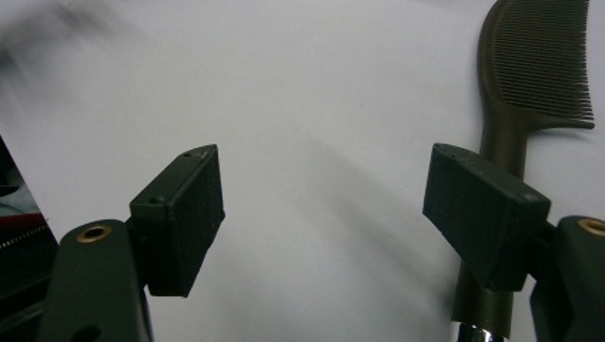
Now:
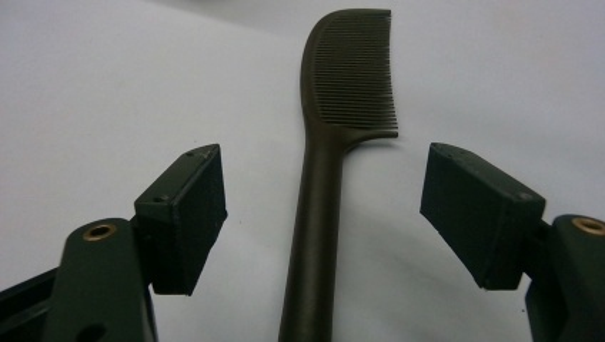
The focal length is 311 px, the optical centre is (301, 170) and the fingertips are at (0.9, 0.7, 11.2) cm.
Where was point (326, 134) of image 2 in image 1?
[510, 115]
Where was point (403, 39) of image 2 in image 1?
out of view
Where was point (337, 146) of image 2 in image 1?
[522, 128]
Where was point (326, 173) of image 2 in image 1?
[510, 153]
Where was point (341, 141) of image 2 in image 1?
[526, 124]
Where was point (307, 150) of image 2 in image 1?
[485, 130]
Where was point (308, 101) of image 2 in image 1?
[489, 81]
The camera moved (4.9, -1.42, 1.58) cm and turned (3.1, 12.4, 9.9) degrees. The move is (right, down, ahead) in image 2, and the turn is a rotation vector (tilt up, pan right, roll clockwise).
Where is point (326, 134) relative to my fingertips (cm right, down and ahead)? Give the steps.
Same point in image 1: (510, 115)
Lens distortion: small
With the camera's turn undone = (510, 115) rotated by (-3.1, -12.4, -9.9) degrees = (413, 111)
Shift in x = 413 − 326 = 87 px
Pixels from centre = 413 − 301 = 112 px
Depth = (focal length × move right − pixels from centre × move ahead) / shift = (311 × 4.9 − 112 × 1.58) / 87 = (1523.9 − 176.96) / 87 = 1346.94 / 87 = 15.5 cm
Right of the camera = (x − centre x) × depth / focal length = (326 − 301) × 15.5 / 311 = 1.2 cm
Down from the camera = (y − centre y) × depth / focal length = (134 − 170) × 15.5 / 311 = -1.8 cm
Offset = (right, down, depth) − fingertips = (1.2, -1.8, 15.5) − (0.9, 0.7, 11.2) = (0.3, -2.5, 4.3) cm
Between the fingers? no
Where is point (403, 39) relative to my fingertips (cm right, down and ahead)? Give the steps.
Same point in image 1: out of view, so can't triangulate
Estimated depth ≈ 18.8 cm
Right of the camera = (x − centre x) × depth / focal length = (403 − 301) × 18.8 / 311 = 6.2 cm
Down from the camera = (y − centre y) × depth / focal length = (39 − 170) × 18.8 / 311 = -7.9 cm
Offset = (right, down, depth) − fingertips = (6.2, -7.9, 18.8) − (0.9, 0.7, 11.2) = (5.3, -8.6, 7.6) cm
Between the fingers? no
